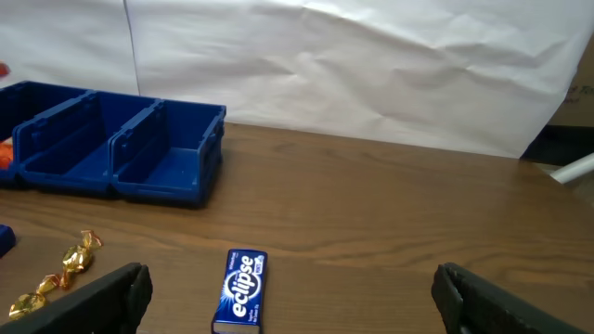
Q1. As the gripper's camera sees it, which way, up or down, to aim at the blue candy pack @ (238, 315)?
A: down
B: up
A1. A: down

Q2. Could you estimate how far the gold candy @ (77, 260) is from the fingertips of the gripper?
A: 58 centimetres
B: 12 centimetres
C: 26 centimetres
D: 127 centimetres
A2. C: 26 centimetres

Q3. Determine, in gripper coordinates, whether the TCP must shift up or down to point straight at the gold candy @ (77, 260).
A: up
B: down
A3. B: down

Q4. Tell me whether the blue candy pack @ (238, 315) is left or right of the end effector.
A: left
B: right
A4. A: left

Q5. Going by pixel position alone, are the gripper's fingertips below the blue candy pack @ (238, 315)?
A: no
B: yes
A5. A: no

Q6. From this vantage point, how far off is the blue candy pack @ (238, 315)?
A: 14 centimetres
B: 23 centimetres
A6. B: 23 centimetres

